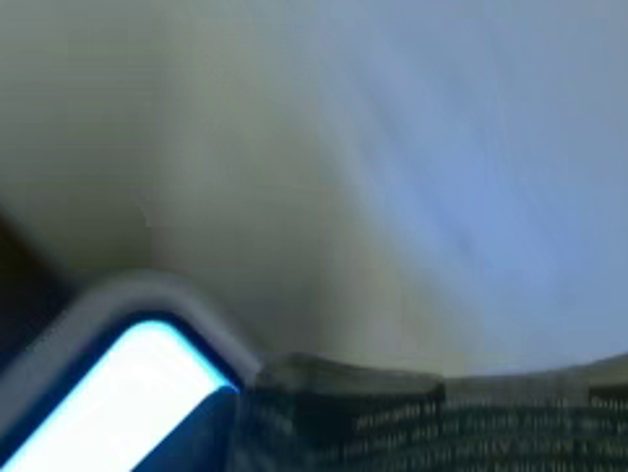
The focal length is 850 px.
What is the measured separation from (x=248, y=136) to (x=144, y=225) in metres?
0.056

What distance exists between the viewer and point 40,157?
0.288 m

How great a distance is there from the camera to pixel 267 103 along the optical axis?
0.800 feet

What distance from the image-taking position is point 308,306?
0.928 feet

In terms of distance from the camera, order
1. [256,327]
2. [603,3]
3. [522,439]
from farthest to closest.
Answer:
1. [256,327]
2. [603,3]
3. [522,439]

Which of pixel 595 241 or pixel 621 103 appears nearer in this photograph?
pixel 621 103

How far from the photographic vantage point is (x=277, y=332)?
29.4cm

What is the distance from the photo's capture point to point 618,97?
8.05 inches

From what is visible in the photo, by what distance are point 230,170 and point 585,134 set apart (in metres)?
0.107

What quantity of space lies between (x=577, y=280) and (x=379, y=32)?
91mm

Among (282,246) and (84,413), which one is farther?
(282,246)

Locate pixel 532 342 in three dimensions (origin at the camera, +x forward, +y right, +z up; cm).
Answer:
(25.7, 6.8, -3.3)

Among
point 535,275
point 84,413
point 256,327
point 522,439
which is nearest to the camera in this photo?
point 522,439

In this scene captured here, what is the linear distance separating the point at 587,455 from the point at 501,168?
0.530 feet

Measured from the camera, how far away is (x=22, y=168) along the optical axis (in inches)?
11.55

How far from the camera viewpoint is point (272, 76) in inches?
9.37

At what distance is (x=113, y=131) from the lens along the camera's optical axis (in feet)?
0.885

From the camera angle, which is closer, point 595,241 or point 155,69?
point 595,241

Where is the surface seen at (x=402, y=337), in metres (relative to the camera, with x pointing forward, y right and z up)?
(0.274, 0.029, -0.032)

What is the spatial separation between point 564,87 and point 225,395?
0.485 feet

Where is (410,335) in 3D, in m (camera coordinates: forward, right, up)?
(0.273, 0.032, -0.031)

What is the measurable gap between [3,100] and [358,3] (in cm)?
12.3

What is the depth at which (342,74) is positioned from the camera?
0.230 m
